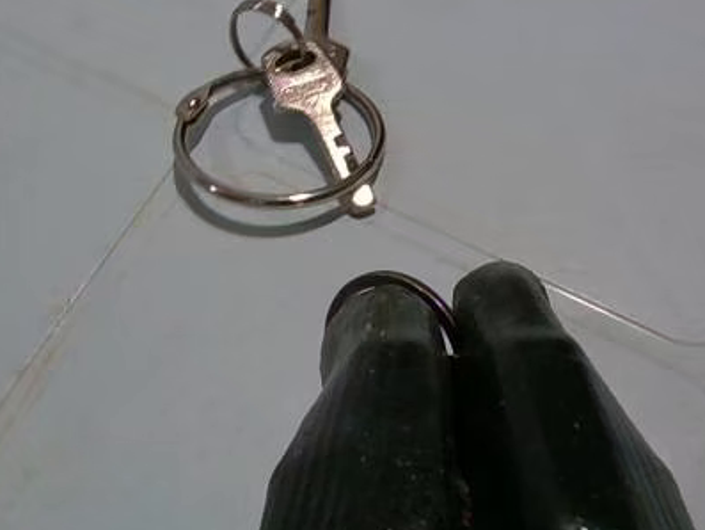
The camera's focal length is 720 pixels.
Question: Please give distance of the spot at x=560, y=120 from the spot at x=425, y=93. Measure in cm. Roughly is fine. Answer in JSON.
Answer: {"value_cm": 3}

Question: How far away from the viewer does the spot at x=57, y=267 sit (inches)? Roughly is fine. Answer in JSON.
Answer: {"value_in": 5}

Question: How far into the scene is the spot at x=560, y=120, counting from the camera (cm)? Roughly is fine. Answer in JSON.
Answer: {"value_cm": 15}

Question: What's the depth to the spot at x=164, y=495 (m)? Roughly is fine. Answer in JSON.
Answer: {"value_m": 0.11}

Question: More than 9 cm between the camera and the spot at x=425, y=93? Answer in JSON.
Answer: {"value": true}

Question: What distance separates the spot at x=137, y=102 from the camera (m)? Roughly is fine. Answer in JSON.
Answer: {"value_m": 0.15}

